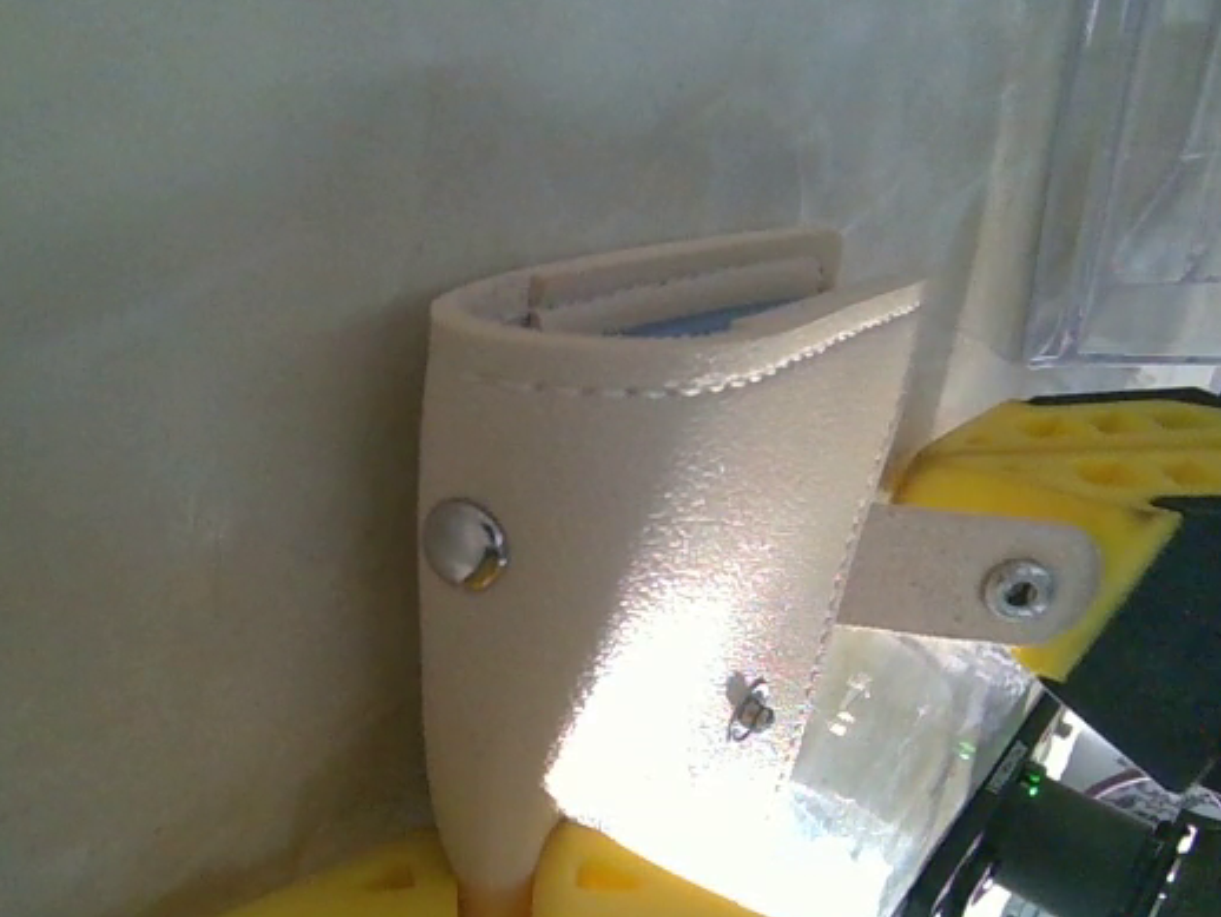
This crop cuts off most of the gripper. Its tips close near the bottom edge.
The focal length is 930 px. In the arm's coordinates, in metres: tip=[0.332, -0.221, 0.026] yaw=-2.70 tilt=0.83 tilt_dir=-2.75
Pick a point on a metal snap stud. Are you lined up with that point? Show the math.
Metal snap stud: pixel (465, 543)
Spot straight below the gripper: (418, 825)
Gap right in the image ≈ -0.007 m, ignoring height (the point only appears right of the landing spot because of the viewpoint)
Gap up in the image ≈ 0.043 m
Image right, in the arm's axes = (cos(yaw), sin(yaw)) = (cos(-2.70), sin(-2.70)) = (-0.904, -0.427)
Image up, in the arm's axes = (-sin(yaw), cos(yaw)) = (0.427, -0.904)
Move = gap right × image right + gap up × image up = -0.007 × (-0.904, -0.427) + 0.043 × (0.427, -0.904) = (0.025, -0.036) m
New position = tip + move = (0.332, -0.221) + (0.025, -0.036) = (0.357, -0.257) m
Distance to move = √(0.025² + (-0.036)²) = 0.044 m
Lined up (within 0.02 m)? 0.044 ≥ 0.02, so no
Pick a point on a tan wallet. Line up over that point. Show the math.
Tan wallet: pixel (668, 559)
Spot straight below the gripper: (418, 825)
Gap right in the image ≈ 0.008 m
Gap up in the image ≈ 0.038 m
Image right, in the arm's axes = (cos(yaw), sin(yaw)) = (cos(-2.70), sin(-2.70)) = (-0.904, -0.427)
Image up, in the arm's axes = (-sin(yaw), cos(yaw)) = (0.427, -0.904)
Move = gap right × image right + gap up × image up = 0.008 × (-0.904, -0.427) + 0.038 × (0.427, -0.904) = (0.009, -0.038) m
New position = tip + move = (0.332, -0.221) + (0.009, -0.038) = (0.341, -0.259) m
Distance to move = √(0.009² + (-0.038)²) = 0.039 m
Lined up already (within 0.02 m)? 0.039 ≥ 0.02, so no
